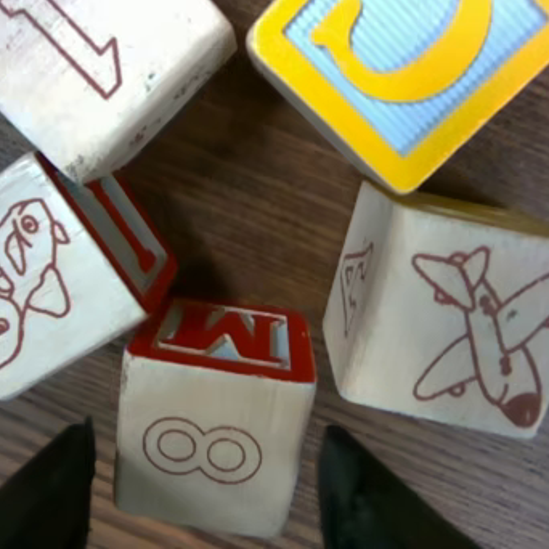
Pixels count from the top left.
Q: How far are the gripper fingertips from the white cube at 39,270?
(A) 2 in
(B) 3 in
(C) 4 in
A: A
